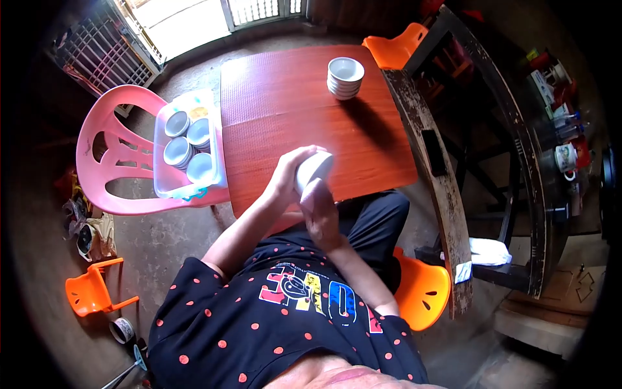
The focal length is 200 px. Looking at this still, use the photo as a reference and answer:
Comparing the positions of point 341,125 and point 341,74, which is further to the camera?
point 341,125

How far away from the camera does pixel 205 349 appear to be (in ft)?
0.434

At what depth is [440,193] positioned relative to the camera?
61.9cm

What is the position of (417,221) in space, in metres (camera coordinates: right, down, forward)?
(0.678, 0.180, 1.134)

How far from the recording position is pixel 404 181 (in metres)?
0.575

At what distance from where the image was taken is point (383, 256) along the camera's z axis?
1.680ft

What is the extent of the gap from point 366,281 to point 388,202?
0.843 ft

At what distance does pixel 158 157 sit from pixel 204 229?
2.186 ft

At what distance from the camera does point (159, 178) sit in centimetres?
48.0

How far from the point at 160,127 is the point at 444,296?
120.9 cm

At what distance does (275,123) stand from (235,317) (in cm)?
52.4

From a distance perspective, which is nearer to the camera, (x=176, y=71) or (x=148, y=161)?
(x=148, y=161)

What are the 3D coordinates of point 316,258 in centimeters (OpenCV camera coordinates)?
(1.3, 15.4, 45.2)

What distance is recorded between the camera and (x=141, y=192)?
1028 millimetres

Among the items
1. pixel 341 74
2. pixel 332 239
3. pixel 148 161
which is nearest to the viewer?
pixel 332 239

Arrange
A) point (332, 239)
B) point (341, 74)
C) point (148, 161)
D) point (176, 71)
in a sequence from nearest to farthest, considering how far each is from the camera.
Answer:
point (332, 239) → point (341, 74) → point (148, 161) → point (176, 71)

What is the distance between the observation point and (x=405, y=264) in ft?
2.529

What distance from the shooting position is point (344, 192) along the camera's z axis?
541mm

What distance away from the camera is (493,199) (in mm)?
986

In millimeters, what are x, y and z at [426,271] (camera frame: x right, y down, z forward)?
(492, 334, 701)

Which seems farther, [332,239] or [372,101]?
[372,101]

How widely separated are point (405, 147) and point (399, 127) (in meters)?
0.073

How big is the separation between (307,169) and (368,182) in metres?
0.280
